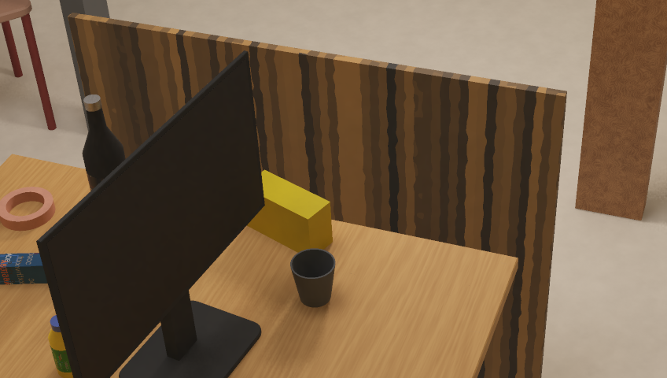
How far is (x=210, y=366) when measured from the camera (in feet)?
6.45

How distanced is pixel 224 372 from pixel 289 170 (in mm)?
791

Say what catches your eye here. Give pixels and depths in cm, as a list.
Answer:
- cup (314, 276): 210.9 cm

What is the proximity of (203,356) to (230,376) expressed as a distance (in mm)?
64

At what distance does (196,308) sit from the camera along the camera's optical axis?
81.85 inches

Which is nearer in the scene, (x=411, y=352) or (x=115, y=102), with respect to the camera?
(x=411, y=352)

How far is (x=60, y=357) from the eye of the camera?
1943 mm

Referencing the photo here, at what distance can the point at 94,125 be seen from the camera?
2.11m

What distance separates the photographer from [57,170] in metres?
2.44

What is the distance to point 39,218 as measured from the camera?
7.503 ft

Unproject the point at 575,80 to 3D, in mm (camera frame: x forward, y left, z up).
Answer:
(3929, -814, 364)

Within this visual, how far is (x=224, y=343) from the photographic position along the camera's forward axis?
6.584 ft

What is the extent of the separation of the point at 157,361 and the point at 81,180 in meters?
0.57

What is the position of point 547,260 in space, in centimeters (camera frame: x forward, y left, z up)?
(254.5, -46.7, -15.5)

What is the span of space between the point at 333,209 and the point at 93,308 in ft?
3.49

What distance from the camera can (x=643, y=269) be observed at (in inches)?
125.46

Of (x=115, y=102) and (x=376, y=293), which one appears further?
(x=115, y=102)

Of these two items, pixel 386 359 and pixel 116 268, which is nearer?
pixel 116 268
